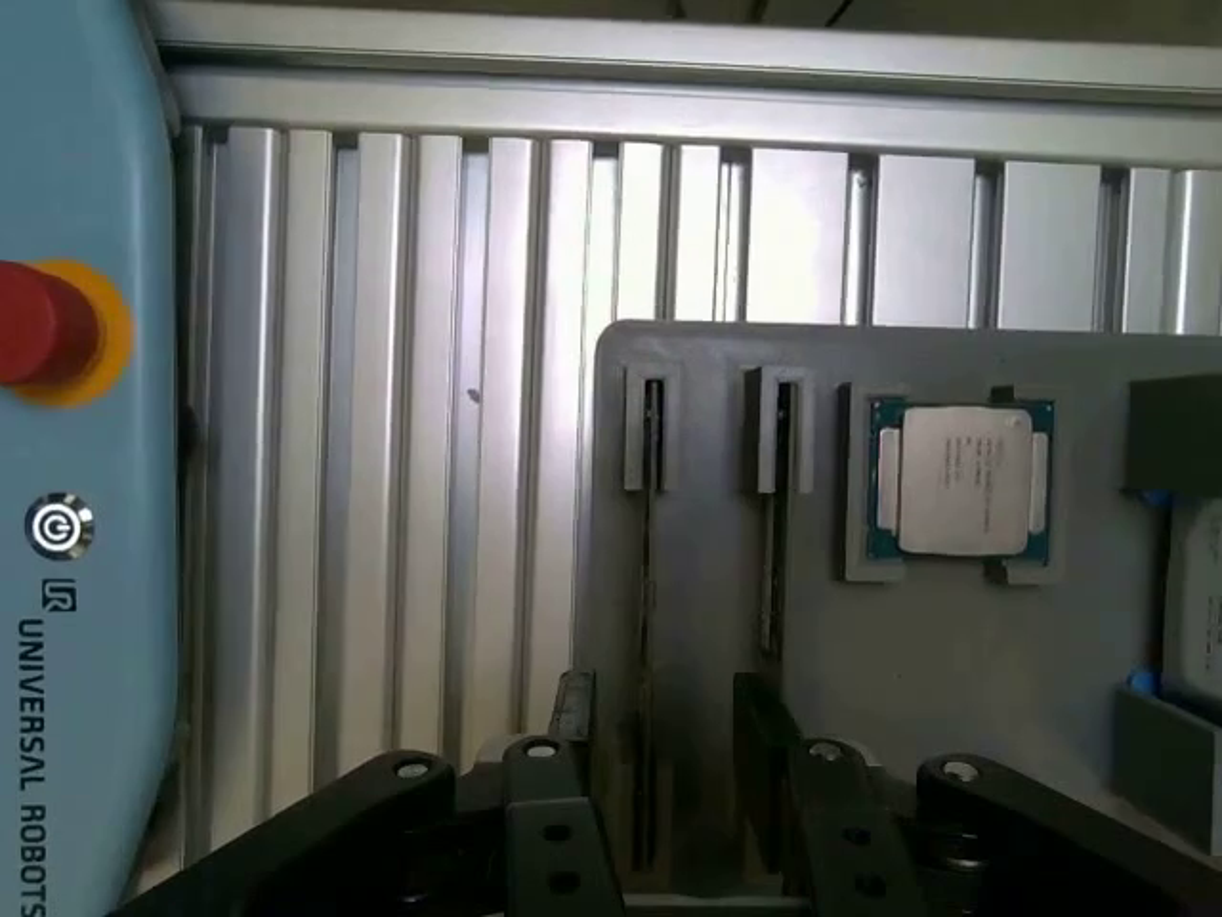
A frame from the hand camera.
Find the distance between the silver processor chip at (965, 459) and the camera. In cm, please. 21.3 cm
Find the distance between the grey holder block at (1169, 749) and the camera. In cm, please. 20.6 cm
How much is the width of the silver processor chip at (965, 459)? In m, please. 0.038 m
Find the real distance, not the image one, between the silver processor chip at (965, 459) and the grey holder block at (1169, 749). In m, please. 0.097 m
